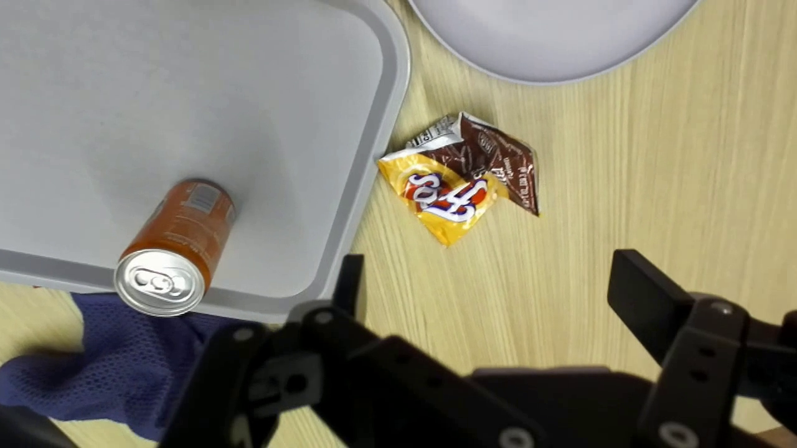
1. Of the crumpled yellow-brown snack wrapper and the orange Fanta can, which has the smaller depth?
Of the crumpled yellow-brown snack wrapper and the orange Fanta can, the shallower in depth is the orange Fanta can.
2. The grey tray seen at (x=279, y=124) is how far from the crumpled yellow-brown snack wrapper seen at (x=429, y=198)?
The distance from the crumpled yellow-brown snack wrapper to the grey tray is 13.2 cm.
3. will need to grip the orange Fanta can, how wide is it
The width of the orange Fanta can is 5.7 cm.
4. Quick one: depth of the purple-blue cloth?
The image puts the purple-blue cloth at a depth of 39.2 cm.
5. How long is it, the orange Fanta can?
The actual length of the orange Fanta can is close to 11.1 cm.
